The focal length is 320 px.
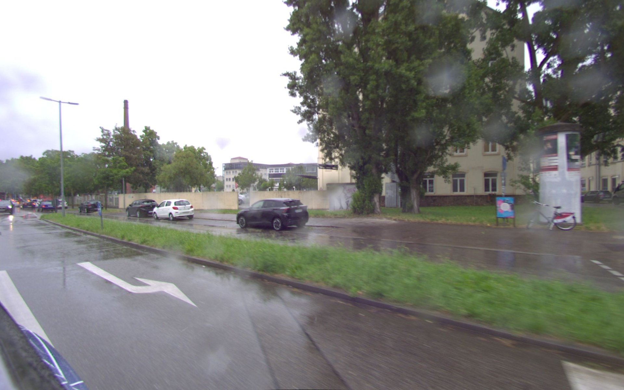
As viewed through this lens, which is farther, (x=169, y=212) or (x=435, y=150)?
(x=169, y=212)

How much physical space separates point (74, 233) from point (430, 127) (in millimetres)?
18963

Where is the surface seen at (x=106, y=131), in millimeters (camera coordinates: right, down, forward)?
(-30530, -9203, 49419)

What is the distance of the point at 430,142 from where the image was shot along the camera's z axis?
18.2 meters

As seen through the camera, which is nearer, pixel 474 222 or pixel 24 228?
pixel 474 222

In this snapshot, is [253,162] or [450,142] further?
[253,162]

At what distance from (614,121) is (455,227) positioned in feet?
47.3

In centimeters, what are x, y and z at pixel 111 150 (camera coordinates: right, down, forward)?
(-2986, -643, 4962)

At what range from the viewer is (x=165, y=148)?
61872mm

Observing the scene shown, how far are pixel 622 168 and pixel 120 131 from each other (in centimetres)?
7052

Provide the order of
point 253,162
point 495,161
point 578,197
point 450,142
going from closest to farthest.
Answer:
point 578,197 < point 450,142 < point 495,161 < point 253,162

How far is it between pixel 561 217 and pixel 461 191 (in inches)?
814

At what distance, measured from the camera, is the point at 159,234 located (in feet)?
39.5

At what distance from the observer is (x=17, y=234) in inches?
585

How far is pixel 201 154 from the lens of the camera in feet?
243

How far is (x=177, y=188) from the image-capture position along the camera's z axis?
40.0 meters

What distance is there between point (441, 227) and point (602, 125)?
14.5 m

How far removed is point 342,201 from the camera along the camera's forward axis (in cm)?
2675

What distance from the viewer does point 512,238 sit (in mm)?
10968

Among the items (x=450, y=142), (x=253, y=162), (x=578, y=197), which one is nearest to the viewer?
(x=578, y=197)

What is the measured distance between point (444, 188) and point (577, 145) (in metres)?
19.7

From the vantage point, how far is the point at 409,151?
701 inches

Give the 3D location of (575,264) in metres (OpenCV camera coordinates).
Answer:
(9.99, 2.54, 12.07)
